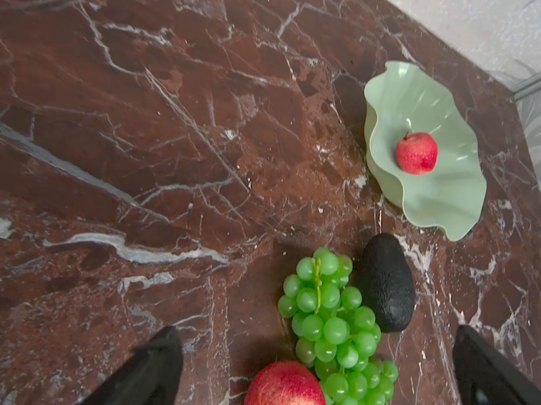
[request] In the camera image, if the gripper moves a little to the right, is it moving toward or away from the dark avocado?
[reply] toward
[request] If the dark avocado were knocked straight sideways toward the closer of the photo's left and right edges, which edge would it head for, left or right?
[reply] right
